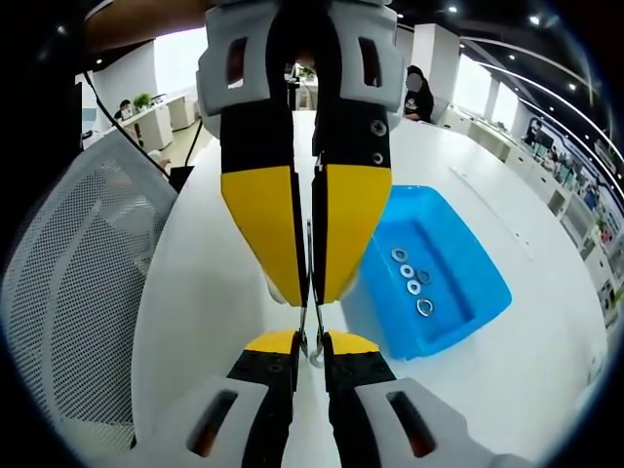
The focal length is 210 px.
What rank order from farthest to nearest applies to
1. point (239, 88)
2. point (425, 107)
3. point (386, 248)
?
point (425, 107) → point (386, 248) → point (239, 88)

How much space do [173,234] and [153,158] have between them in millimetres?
935

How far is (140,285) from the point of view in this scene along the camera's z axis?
188 millimetres

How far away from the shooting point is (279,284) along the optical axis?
0.07m

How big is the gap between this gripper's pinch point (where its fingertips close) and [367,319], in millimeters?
56

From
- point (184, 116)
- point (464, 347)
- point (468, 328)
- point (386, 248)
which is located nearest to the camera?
point (468, 328)

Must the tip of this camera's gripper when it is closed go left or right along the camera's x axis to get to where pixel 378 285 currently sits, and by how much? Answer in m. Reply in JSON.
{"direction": "right", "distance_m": 0.049}

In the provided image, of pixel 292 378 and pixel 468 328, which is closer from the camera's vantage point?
pixel 292 378

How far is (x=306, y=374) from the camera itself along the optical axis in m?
0.13

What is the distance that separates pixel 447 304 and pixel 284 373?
17.6cm

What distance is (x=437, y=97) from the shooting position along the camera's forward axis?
156.3 cm

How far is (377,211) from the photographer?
0.200 ft

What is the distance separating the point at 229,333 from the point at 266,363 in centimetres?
9.4

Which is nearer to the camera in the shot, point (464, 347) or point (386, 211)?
point (464, 347)

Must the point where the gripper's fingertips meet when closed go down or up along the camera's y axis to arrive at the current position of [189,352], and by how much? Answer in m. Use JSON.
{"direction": "down", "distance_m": 0.032}

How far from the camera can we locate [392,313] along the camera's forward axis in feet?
0.45

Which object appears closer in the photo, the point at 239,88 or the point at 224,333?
the point at 239,88

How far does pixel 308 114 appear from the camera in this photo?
0.62 metres

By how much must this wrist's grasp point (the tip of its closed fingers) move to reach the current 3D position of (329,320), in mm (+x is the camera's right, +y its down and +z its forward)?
(9, 6, 35)

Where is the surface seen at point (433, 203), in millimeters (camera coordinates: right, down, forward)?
(146, -43, 218)

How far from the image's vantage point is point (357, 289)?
18.2 centimetres

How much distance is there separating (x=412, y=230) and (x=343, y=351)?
0.20m

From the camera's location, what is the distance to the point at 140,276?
0.19 metres

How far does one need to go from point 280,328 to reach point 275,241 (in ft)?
0.39

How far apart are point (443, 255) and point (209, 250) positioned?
263 millimetres

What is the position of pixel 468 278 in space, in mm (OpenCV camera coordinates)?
(162, 42, 168)

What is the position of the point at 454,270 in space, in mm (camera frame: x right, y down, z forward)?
(156, 35, 187)
